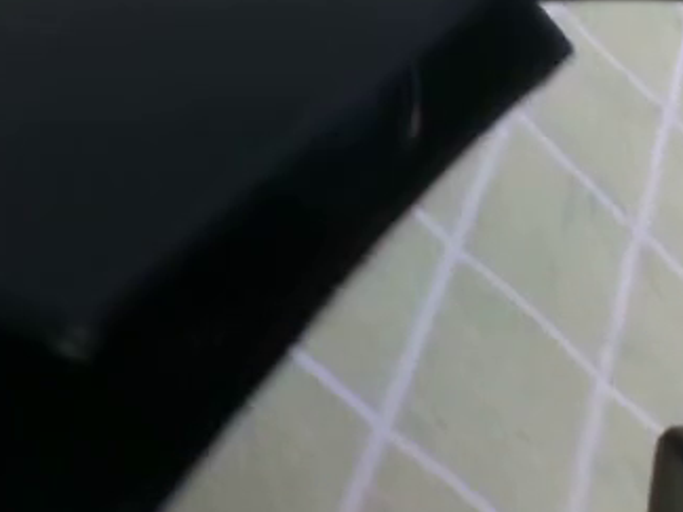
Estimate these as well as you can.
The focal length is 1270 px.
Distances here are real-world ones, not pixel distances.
So how far is point (418, 399) from point (551, 13)? Roughly is fine. about 12 cm
How far does point (270, 371) sit from point (388, 258)? Roughly is fine. about 4 cm
What's the as-the-crow-flies distance from point (306, 470) to point (380, 226)? Roughly is fine. about 5 cm
In this picture, how far from the camera is point (306, 470)? Roughly is fine. about 19 cm
Please report the distance between the lens and point (418, 399). Roughly is fine. about 21 cm
What's the distance from my viewpoint to point (380, 226)? Roughly is fine. about 22 cm
Which is the more distant of point (388, 258) and point (540, 205)? point (540, 205)
